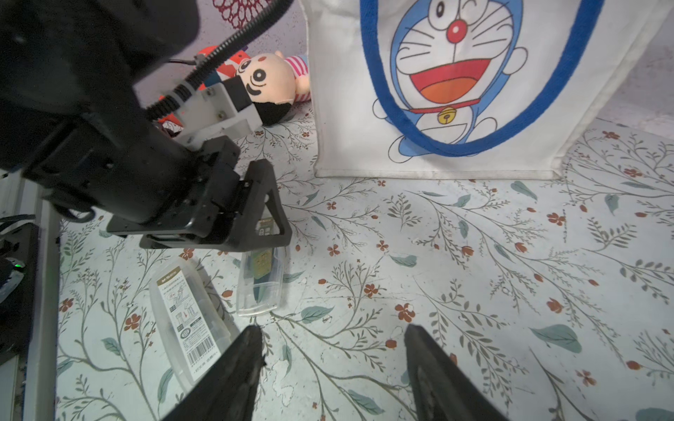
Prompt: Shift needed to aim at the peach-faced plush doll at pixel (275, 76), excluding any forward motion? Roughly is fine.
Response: left: 4 inches / up: 4 inches

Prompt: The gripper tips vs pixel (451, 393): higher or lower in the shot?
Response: higher

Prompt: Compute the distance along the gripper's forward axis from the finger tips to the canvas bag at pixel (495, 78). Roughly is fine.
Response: roughly 8 inches

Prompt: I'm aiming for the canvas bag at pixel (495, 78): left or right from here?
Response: right

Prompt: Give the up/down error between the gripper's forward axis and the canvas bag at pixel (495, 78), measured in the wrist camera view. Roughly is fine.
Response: up: 4 inches

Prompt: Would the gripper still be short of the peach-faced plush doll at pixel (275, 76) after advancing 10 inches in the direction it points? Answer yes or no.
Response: yes

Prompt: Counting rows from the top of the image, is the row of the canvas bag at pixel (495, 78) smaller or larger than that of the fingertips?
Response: smaller

